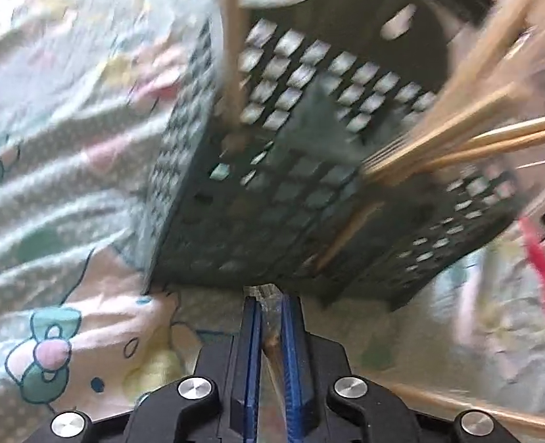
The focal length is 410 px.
> Which sits in front relative to the camera, the point at [294, 93] or the basket located at [299, 190]?
basket located at [299, 190]
> What's the as-the-crow-flies distance from the basket located at [299, 190] to the point at [205, 317] (m)?
0.085
> Need the camera-distance difference: the point at [538, 158] minus the point at [156, 279]. Measure in m.
0.419
> The point at [488, 395] is it farther from camera than the point at [205, 317]?
Yes.
